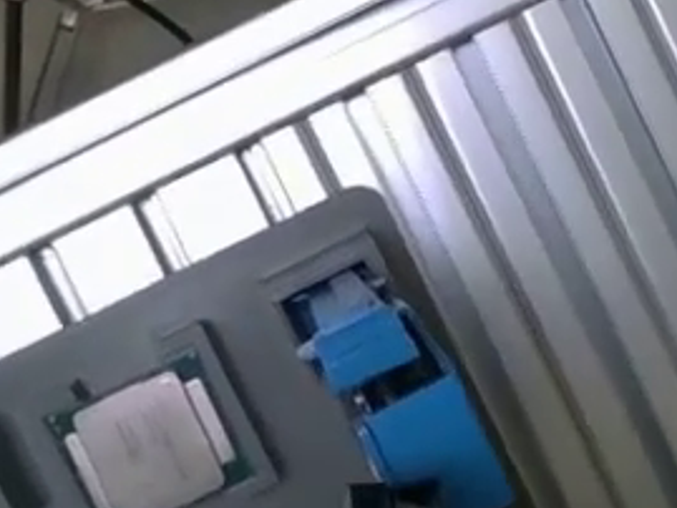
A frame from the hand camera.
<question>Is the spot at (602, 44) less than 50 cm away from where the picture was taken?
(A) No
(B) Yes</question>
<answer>(B) Yes</answer>
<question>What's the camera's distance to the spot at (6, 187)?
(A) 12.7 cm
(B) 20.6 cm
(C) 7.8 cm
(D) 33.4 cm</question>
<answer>(D) 33.4 cm</answer>
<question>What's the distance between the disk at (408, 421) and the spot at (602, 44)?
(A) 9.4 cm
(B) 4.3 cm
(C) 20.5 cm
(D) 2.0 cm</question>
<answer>(C) 20.5 cm</answer>
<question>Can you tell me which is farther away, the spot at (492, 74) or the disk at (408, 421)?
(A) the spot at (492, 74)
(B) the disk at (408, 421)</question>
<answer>(A) the spot at (492, 74)</answer>
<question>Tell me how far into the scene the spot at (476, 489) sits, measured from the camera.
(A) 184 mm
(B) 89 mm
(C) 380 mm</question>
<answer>(A) 184 mm</answer>
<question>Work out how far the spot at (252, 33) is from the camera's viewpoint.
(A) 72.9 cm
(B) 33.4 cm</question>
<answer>(B) 33.4 cm</answer>
